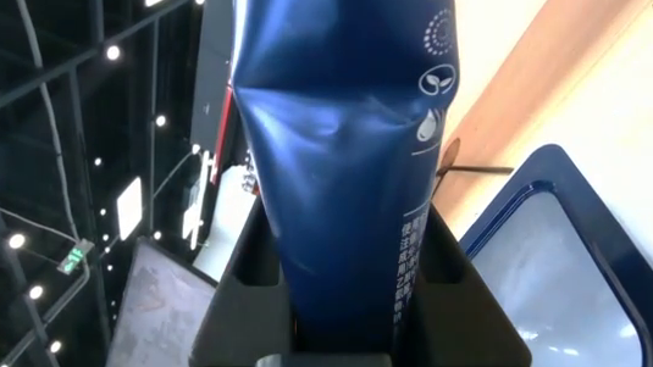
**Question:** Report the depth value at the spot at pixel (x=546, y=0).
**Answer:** 378 mm

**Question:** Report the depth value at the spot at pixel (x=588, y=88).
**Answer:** 259 mm

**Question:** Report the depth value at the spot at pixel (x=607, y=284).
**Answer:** 187 mm

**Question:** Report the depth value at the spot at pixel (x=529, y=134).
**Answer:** 311 mm

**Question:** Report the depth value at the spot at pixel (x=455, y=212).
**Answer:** 394 mm

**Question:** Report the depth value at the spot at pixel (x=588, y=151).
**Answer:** 233 mm

